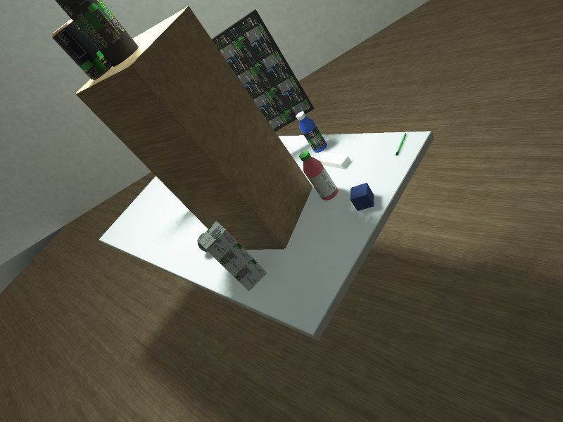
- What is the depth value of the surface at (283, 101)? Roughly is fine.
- about 1.4 metres
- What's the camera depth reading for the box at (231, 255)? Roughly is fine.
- about 1.1 metres
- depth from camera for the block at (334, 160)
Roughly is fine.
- about 1.3 metres
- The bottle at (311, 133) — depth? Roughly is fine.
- about 1.4 metres
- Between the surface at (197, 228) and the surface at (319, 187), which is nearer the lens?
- the surface at (319, 187)
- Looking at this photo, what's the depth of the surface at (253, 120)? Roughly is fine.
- about 1.1 metres
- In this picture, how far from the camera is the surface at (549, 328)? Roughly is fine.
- about 1.5 metres
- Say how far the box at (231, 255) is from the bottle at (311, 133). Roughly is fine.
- about 0.5 metres
